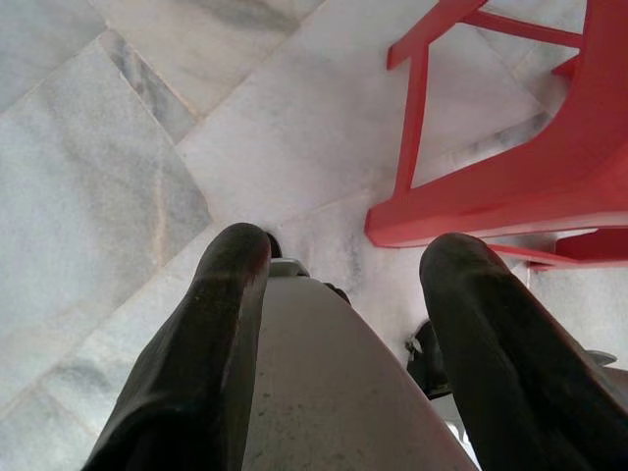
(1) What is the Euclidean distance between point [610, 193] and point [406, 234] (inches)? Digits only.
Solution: 11.7
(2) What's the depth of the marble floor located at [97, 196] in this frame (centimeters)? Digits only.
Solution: 62.2
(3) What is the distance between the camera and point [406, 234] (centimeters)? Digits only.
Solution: 53.8
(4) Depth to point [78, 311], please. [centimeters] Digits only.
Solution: 61.7
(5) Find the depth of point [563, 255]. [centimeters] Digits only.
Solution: 61.6
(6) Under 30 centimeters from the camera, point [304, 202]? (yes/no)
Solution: no
